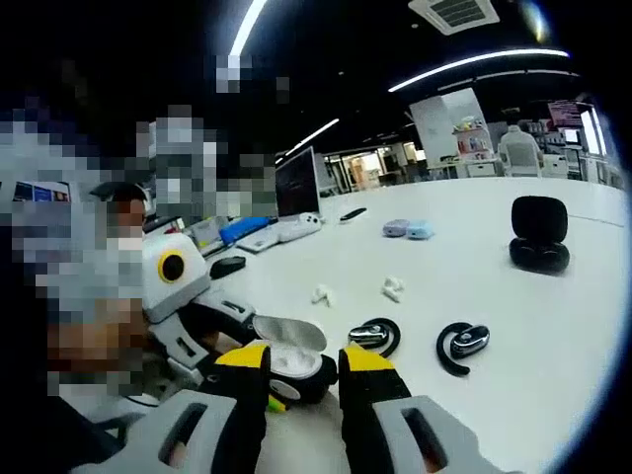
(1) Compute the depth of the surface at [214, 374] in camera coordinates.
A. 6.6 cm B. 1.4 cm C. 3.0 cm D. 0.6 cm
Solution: A. 6.6 cm
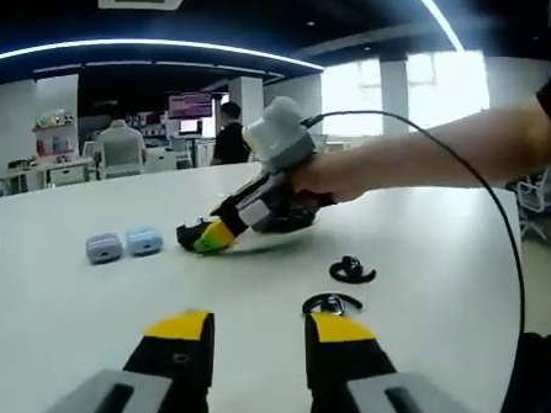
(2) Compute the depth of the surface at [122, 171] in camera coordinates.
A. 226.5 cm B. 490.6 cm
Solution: A. 226.5 cm
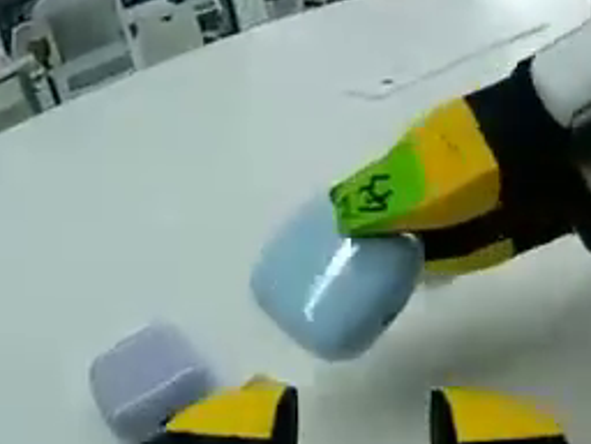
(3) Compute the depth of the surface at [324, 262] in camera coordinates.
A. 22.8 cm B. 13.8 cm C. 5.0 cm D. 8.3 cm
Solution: B. 13.8 cm
